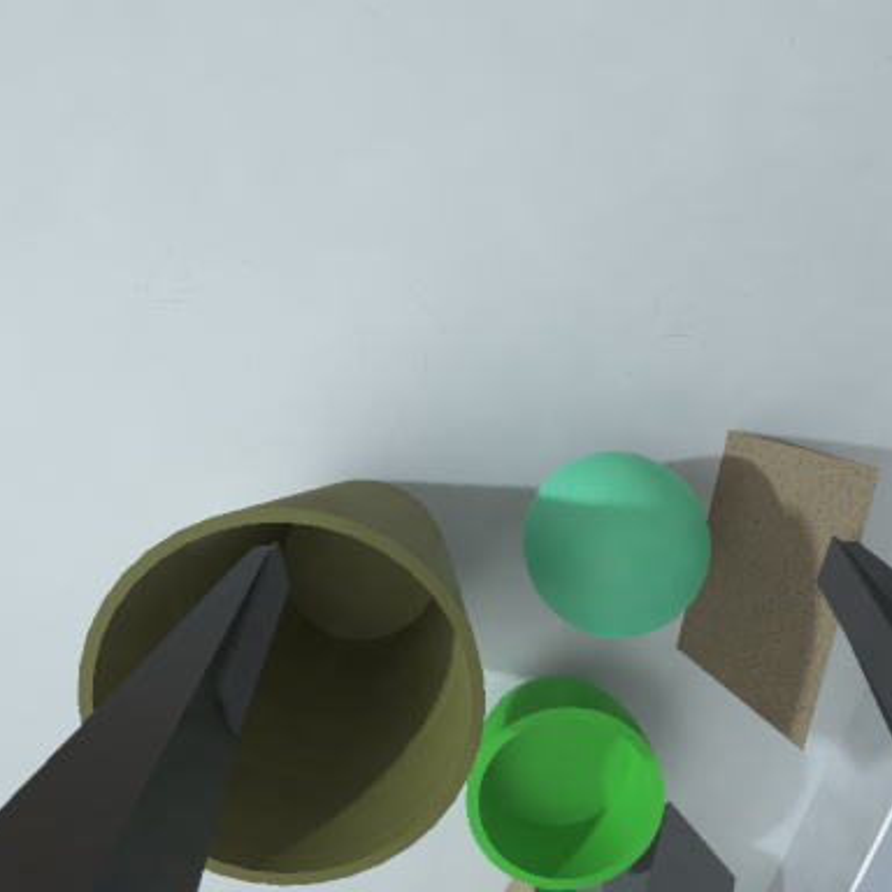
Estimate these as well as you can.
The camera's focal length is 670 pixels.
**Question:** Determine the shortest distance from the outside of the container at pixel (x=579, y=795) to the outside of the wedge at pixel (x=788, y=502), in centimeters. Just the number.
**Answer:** 2.8

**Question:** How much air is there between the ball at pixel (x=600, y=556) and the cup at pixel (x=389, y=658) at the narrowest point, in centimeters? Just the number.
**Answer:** 2.2

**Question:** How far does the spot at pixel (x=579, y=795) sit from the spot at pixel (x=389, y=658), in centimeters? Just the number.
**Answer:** 8.9

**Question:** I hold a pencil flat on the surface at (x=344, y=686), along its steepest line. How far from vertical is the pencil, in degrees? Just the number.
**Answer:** 8

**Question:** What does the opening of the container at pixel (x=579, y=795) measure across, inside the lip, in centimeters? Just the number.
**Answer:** 5.7

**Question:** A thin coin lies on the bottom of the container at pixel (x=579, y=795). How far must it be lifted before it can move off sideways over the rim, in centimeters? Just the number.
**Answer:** 2.2

